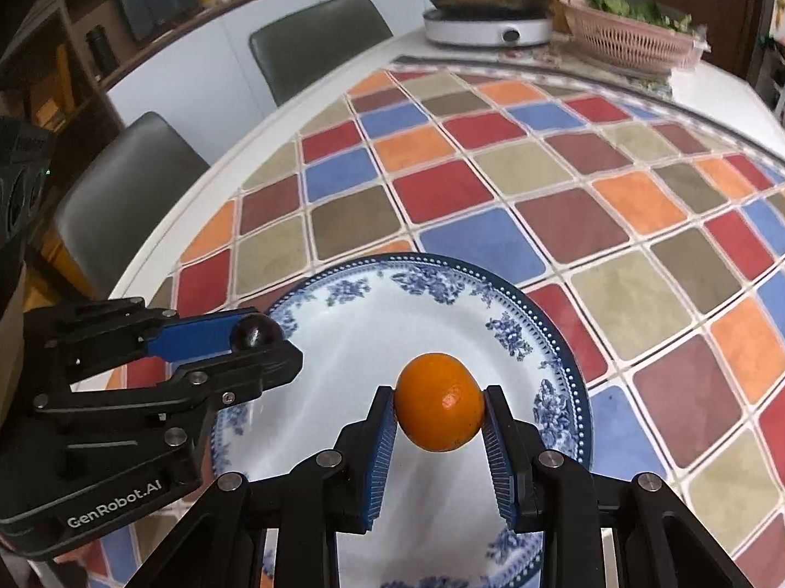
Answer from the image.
- For a person facing the camera, which one is on their left, the orange fruit located at x=439, y=402 or the dark fruit located at x=257, y=331?
- The orange fruit
- Would a robot be mistaken if it reported that the orange fruit located at x=439, y=402 appears right of the dark fruit located at x=257, y=331 in the camera image?
- No
